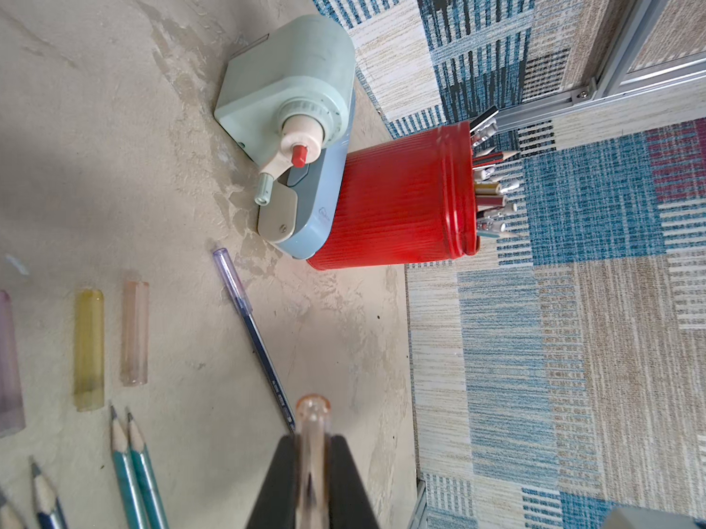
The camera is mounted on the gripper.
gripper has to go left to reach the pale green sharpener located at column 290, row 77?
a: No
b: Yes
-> b
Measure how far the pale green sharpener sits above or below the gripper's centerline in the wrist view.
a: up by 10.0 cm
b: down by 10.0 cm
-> a
